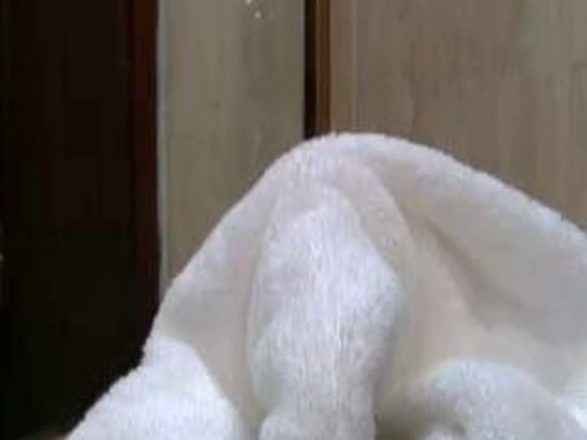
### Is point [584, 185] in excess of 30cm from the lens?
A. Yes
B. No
A. Yes

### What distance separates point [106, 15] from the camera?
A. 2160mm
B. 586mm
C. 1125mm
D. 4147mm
C. 1125mm

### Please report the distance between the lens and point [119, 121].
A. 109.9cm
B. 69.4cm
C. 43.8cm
A. 109.9cm

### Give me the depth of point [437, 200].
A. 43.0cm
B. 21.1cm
B. 21.1cm

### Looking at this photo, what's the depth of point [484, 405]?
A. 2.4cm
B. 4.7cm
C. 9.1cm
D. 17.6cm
D. 17.6cm

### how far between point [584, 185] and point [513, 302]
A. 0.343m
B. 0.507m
B. 0.507m

